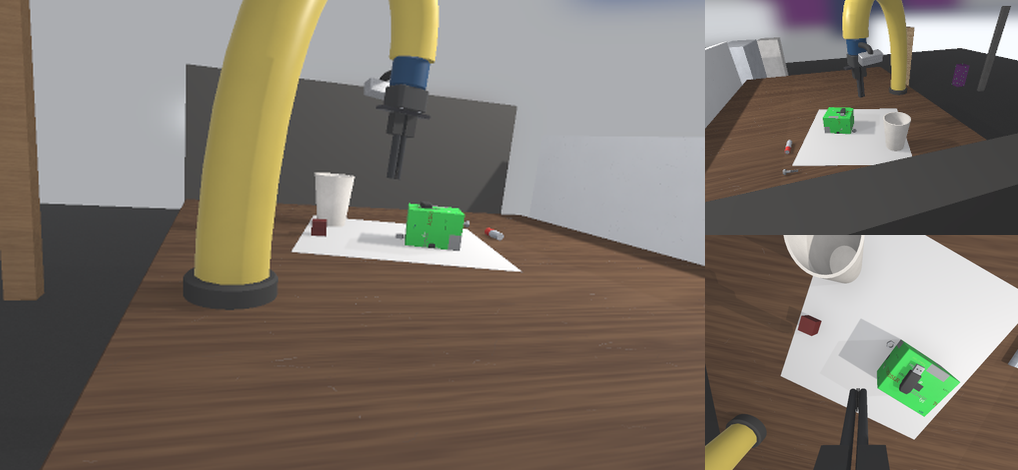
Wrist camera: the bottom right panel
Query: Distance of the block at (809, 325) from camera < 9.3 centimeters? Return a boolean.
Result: False
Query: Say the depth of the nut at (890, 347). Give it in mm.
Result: It's roughly 238 millimeters from the lens.
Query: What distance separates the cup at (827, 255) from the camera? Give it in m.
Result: 0.197 meters, roughly.
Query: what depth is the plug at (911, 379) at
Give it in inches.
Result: Approximately 7.2 inches.
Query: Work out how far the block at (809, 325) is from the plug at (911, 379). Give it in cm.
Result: approx 17.7 centimeters
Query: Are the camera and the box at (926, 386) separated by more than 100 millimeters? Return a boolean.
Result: True
